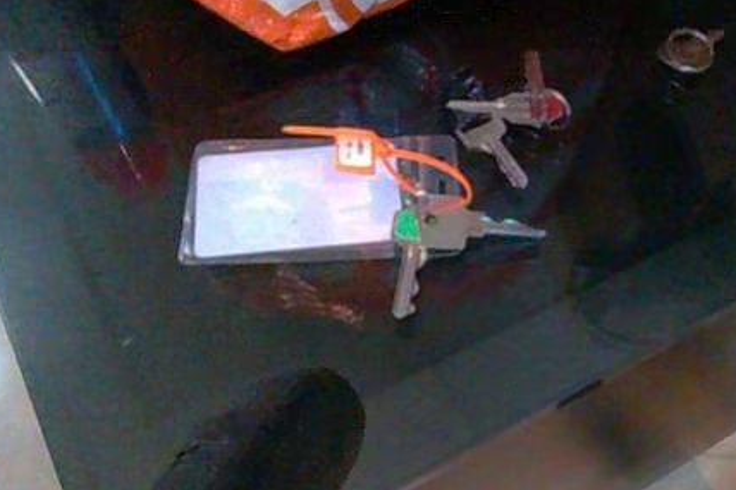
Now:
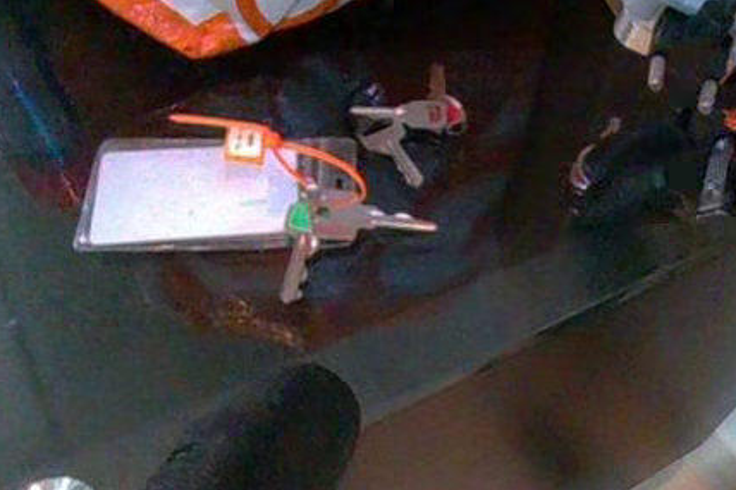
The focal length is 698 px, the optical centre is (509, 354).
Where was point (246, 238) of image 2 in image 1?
[351, 248]
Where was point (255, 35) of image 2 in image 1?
[344, 23]
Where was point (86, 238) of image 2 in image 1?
[191, 250]
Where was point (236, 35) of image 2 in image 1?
[325, 24]
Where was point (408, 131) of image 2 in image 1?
[508, 127]
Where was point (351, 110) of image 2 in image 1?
[448, 104]
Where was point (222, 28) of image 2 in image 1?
[312, 17]
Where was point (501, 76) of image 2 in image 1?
[598, 62]
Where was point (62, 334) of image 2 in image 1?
[175, 353]
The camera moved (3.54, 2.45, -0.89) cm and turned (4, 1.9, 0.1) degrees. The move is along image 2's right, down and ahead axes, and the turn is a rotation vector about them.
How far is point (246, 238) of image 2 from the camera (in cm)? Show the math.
Match in image 1: (351, 248)
Lens distortion: small
With the camera's turn undone = (351, 248) rotated by (-4, -1.9, -0.1) degrees = (328, 297)
Shift in x = 328 - 246 = 82 px
Pixels from centre = 328 - 509 = -181 px
Depth = (focal length * move right - pixels from centre * move ahead) / shift = (698 * 3.54 - (-181) * (-0.89)) / 82 = (2470.92 - 161.09) / 82 = 2309.83 / 82 = 28.2 cm
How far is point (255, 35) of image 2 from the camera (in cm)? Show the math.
Match in image 1: (344, 23)
Lens distortion: small
With the camera's turn undone = (344, 23) rotated by (-4, -1.9, -0.1) degrees = (324, 79)
Shift in x = 324 - 255 = 69 px
Pixels from centre = 324 - 509 = -185 px
Depth = (focal length * move right - pixels from centre * move ahead) / shift = (698 * 3.54 - (-185) * (-0.89)) / 69 = (2470.92 - 164.65) / 69 = 2306.27 / 69 = 33.4 cm
